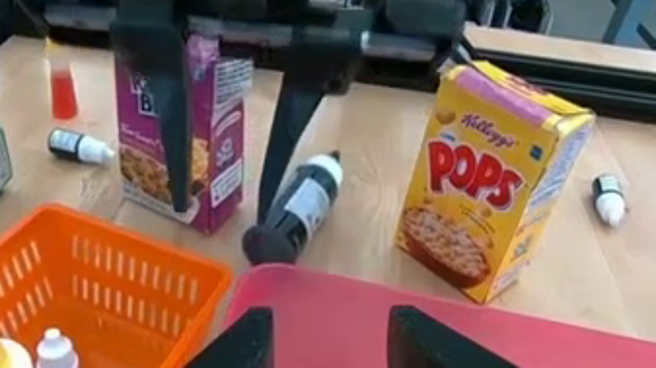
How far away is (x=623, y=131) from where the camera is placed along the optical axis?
0.597 meters

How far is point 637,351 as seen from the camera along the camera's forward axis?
28.8 centimetres

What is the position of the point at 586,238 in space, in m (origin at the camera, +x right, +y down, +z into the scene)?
(0.180, 0.039, 0.458)

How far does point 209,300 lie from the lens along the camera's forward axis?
0.922 feet

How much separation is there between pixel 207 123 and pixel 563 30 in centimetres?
315.1

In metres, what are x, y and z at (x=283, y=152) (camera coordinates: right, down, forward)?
(-0.019, -0.013, 0.266)

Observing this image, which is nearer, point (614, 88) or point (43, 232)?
point (43, 232)

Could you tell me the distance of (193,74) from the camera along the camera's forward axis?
341mm

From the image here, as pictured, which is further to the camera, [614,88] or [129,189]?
[614,88]

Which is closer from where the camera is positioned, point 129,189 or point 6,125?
point 129,189

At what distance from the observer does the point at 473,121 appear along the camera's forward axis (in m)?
0.349

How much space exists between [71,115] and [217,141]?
0.188 meters

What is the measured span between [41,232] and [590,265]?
0.345 m

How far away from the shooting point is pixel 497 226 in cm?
35.8

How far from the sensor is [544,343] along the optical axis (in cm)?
28.9

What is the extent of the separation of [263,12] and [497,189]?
0.166 meters

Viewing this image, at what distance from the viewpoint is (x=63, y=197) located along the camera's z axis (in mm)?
412

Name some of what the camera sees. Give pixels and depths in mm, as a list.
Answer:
- small dark bottle (302, 207): 384 mm
